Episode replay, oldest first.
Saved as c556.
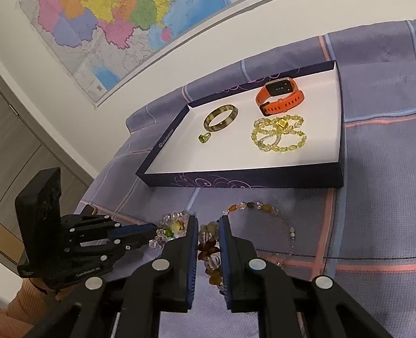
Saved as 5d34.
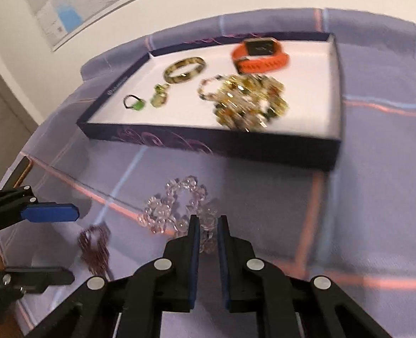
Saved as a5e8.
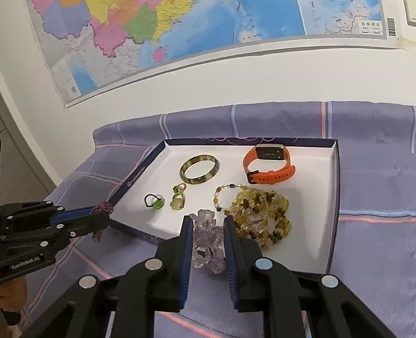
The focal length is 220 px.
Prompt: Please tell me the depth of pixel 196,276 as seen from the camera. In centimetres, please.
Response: About 20.8 cm.

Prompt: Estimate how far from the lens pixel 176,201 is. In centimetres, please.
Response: About 29.3 cm.

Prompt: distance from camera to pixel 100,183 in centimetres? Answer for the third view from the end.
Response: About 51.2 cm.

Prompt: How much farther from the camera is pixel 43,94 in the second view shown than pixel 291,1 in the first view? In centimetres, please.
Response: 60.7 cm.

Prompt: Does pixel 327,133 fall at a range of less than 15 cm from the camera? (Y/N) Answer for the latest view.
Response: N.

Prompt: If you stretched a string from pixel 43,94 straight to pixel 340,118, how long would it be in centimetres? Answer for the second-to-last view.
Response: About 127.4 cm.

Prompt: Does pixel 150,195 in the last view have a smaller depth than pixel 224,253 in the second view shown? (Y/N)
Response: N.

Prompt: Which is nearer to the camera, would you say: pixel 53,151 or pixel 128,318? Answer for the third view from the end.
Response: Pixel 128,318.

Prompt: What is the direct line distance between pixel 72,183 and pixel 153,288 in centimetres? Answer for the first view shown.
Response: About 160.3 cm.

